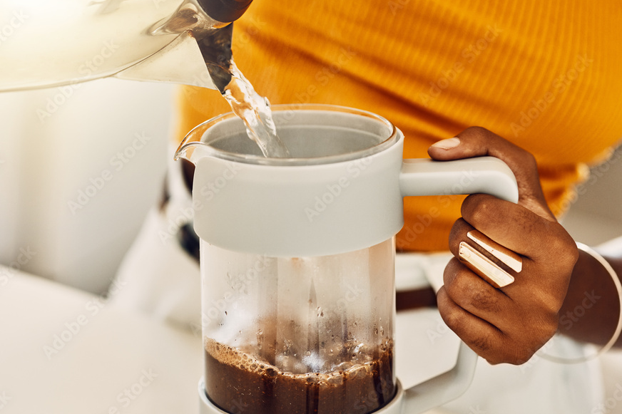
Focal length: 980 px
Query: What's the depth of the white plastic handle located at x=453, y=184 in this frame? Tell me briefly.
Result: The camera is 481 mm from the white plastic handle located at x=453, y=184.
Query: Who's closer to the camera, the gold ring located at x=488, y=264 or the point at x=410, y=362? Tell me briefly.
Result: Should be the gold ring located at x=488, y=264.
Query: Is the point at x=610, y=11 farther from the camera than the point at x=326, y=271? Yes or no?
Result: yes
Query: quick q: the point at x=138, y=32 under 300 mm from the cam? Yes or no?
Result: no
